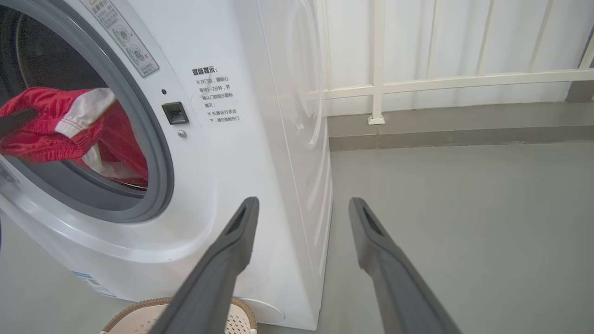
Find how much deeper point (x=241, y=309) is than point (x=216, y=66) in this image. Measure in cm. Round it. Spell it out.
twenty centimetres
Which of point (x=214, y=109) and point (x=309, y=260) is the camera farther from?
point (x=309, y=260)
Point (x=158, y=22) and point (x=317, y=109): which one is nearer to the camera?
point (x=158, y=22)
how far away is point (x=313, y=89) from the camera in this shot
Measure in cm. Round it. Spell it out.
forty-two centimetres
